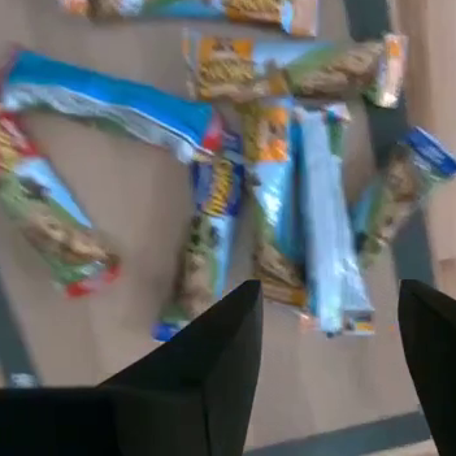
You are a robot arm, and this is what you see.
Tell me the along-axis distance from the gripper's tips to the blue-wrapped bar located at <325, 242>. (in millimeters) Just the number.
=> 116
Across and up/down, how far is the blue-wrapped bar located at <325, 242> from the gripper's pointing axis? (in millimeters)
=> right 9, down 35
